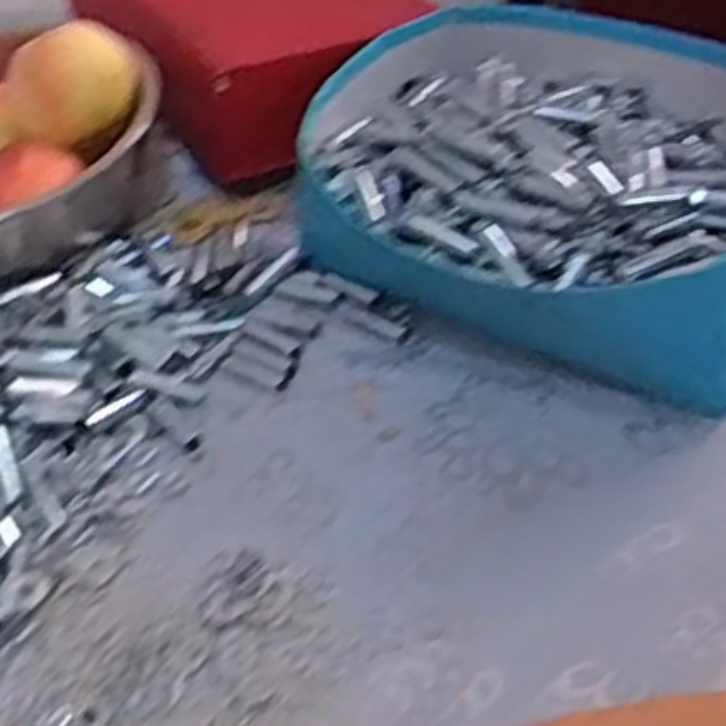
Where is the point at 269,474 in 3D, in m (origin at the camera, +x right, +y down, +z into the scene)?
(-0.049, 0.058, 0.638)

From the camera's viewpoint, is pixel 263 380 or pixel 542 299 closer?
pixel 542 299

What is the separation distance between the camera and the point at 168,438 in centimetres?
65.4

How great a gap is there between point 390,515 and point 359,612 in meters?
0.061

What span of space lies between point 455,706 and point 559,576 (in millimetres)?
83

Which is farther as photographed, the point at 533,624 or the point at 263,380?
the point at 263,380

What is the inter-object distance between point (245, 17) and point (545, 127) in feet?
0.994

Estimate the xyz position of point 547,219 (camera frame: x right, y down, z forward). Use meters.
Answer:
(0.098, -0.076, 0.622)

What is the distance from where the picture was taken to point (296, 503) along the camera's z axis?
0.620m

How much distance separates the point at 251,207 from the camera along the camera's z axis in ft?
2.661

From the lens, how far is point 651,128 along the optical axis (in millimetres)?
693

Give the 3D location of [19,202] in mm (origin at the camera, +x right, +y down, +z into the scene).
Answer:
(-207, -97, 722)

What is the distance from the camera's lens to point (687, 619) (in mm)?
541

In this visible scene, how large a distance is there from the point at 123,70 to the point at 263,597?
361 mm

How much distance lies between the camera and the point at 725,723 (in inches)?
15.78

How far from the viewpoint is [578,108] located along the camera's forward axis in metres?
0.707

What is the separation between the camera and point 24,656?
0.563 metres

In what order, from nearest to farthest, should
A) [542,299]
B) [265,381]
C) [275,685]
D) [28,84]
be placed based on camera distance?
[275,685] → [542,299] → [265,381] → [28,84]

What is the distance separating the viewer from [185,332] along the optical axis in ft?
2.312

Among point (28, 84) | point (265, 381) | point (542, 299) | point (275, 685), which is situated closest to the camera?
point (275, 685)

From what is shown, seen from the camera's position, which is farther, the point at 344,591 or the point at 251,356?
the point at 251,356

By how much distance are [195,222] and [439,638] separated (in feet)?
1.162

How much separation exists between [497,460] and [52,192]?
319 mm
